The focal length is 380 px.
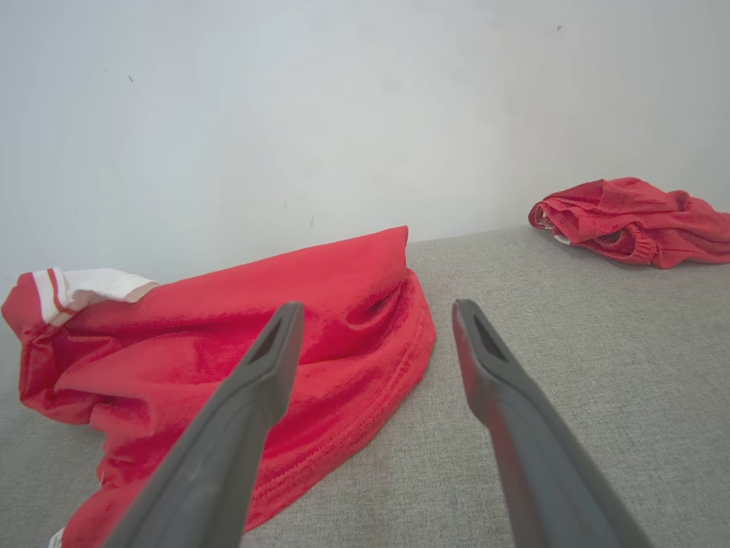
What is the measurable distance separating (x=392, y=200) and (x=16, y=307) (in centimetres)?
45.6

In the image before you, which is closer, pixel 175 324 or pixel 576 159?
pixel 175 324

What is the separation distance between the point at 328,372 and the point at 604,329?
19.1cm

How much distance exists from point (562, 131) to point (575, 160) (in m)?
0.048

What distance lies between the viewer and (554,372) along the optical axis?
0.220m

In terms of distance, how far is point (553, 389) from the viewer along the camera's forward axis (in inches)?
8.26

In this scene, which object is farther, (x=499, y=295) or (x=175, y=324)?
(x=499, y=295)

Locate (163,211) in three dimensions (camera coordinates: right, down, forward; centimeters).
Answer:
(-31.7, -9.7, 61.9)

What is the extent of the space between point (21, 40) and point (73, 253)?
31.0 cm

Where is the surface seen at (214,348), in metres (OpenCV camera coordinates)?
(-0.095, 0.048, 0.241)

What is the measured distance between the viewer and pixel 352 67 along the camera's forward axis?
1.712 ft

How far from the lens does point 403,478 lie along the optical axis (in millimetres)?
181

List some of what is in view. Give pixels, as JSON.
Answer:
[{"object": "garment", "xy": [246, 342]}]

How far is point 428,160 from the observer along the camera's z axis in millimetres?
563

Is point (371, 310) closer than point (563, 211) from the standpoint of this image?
Yes

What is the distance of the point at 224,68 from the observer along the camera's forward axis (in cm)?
53.3

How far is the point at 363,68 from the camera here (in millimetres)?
521

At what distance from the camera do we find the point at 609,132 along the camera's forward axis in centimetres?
52.7
